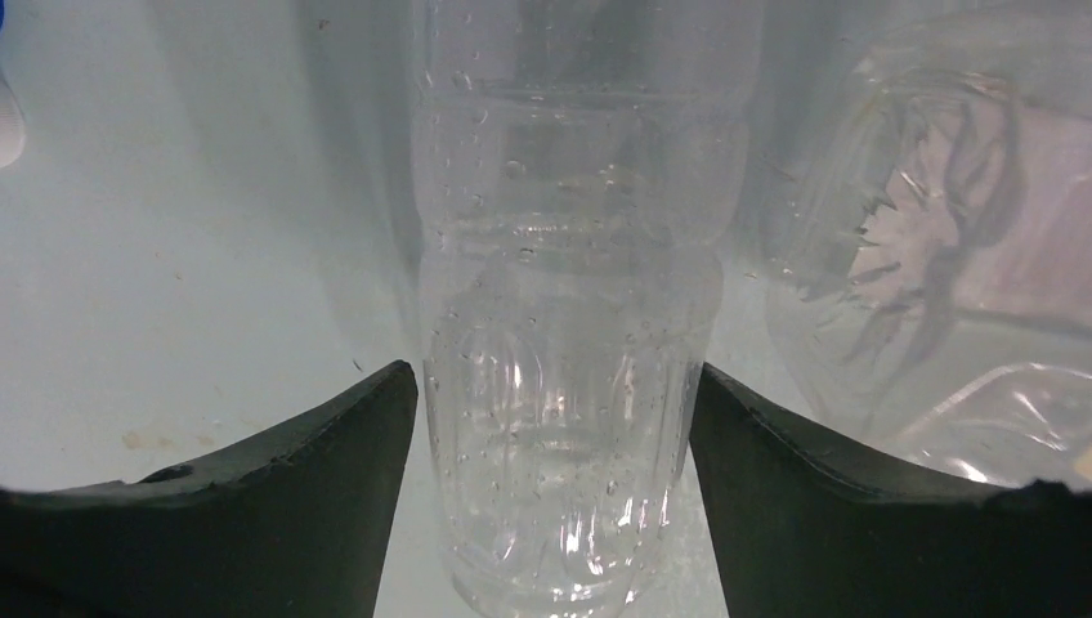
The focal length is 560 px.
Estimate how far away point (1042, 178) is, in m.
0.139
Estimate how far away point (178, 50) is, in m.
0.144
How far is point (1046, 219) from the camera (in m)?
0.143
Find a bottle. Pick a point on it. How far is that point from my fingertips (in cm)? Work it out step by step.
Where the fingertips would meet: pixel (547, 376), depth ≈ 14.9 cm
Bottle: pixel (581, 129), depth ≈ 13.9 cm
Ahead = object depth − fingertip depth = 13.9 − 14.9 = -1.0 cm
Right of the fingertips ≈ 0.8 cm
Down from the fingertips ≈ -6.3 cm
Distance = √(ahead² + right² + down²) = √((-1.0)² + 0.8² + (-6.3)²) = 6.4 cm
